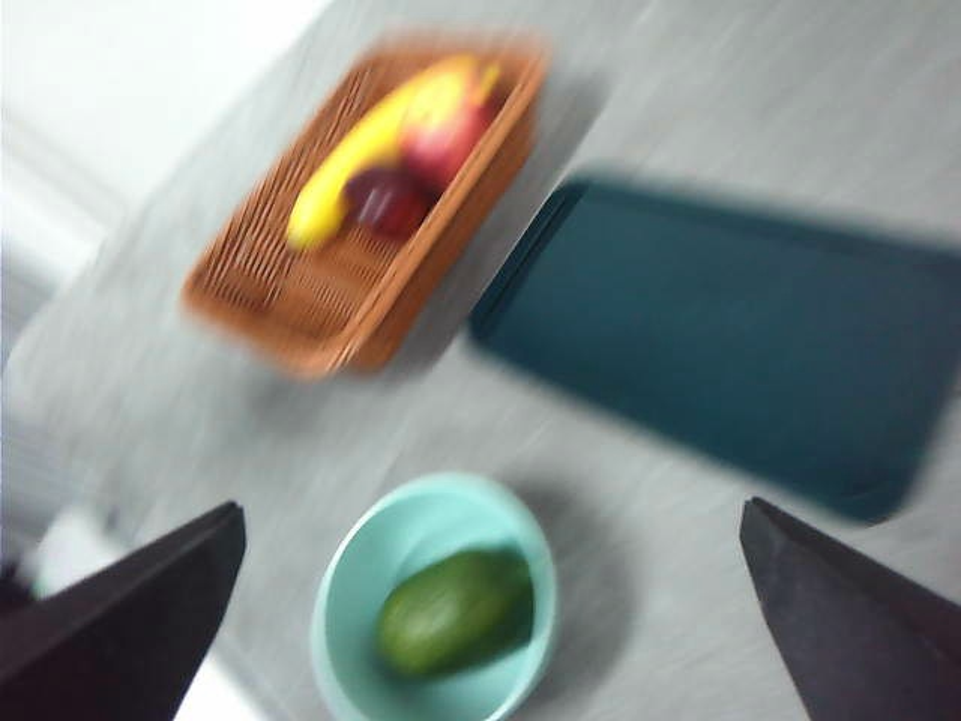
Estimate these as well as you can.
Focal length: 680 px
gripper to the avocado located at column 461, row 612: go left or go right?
left
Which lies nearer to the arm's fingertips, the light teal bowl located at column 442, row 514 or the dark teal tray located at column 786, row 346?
light teal bowl
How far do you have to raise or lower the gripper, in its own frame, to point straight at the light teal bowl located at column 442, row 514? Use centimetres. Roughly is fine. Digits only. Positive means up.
-13
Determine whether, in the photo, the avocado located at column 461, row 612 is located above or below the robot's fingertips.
below
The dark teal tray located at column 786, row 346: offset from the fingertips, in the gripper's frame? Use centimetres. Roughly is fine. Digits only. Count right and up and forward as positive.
16, -5, 24
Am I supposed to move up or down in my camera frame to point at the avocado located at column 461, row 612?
down
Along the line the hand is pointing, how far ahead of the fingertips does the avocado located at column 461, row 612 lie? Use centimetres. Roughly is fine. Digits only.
14
